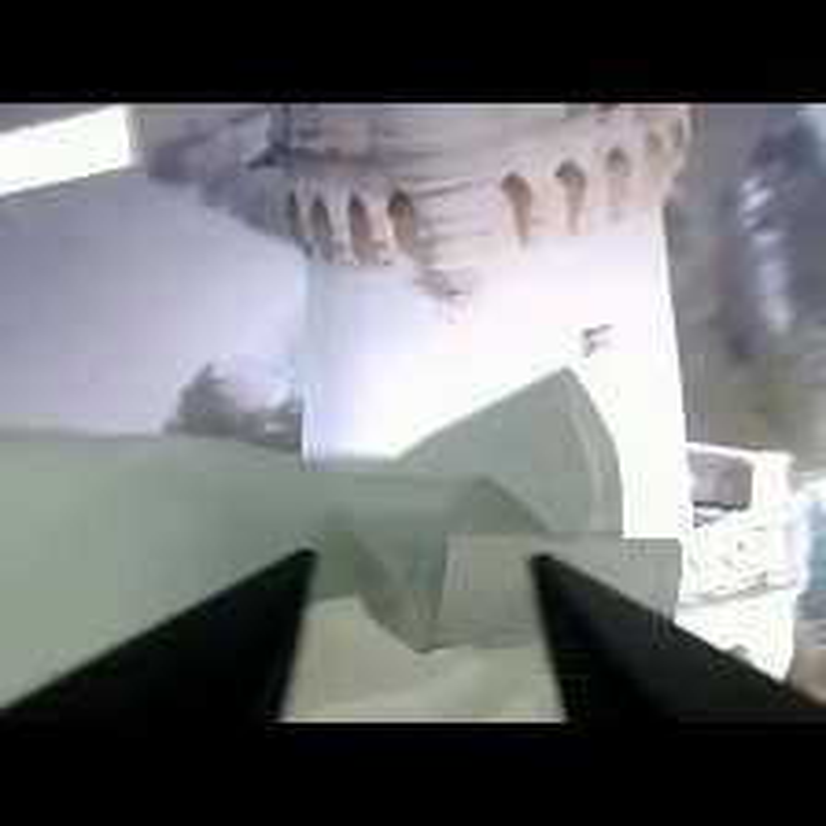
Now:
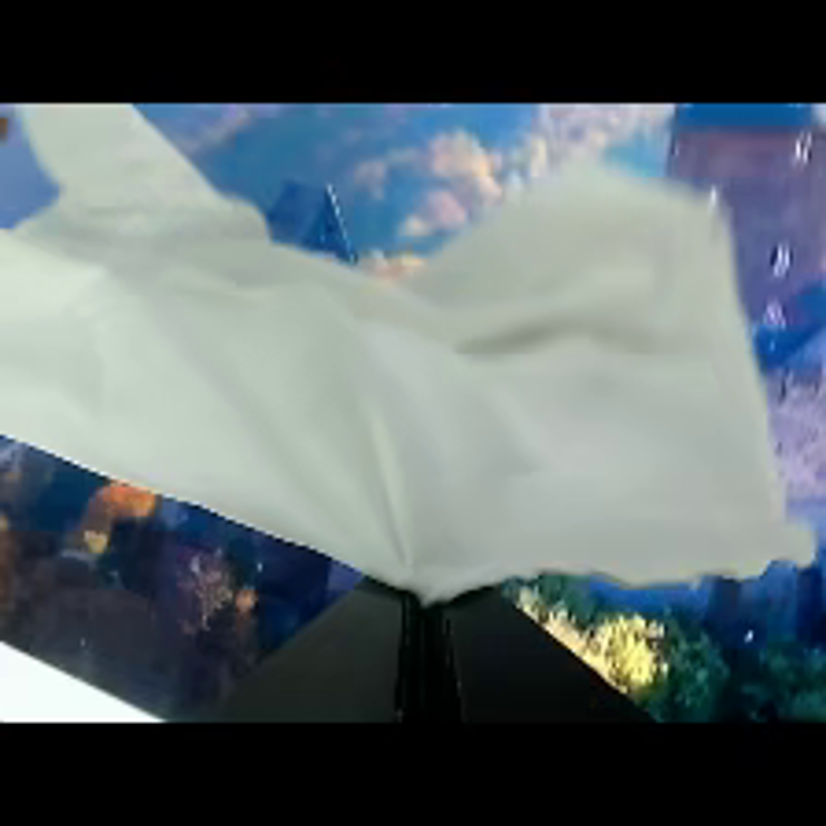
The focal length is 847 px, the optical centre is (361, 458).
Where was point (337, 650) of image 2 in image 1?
on the gripper
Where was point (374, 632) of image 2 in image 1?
on the gripper
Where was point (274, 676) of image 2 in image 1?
on the gripper
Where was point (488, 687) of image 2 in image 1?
on the gripper
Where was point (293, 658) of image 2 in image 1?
on the gripper
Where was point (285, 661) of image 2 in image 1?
on the gripper
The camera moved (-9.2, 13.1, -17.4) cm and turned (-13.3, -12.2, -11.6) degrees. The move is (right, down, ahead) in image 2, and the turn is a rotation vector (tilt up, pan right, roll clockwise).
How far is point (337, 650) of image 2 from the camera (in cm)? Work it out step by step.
Same point in image 1: it moves with the camera, so can't triangulate
Depth by eye ≈ 12.2 cm
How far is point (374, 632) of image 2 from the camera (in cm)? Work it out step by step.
Same point in image 1: it moves with the camera, so can't triangulate
Depth by eye ≈ 13.0 cm
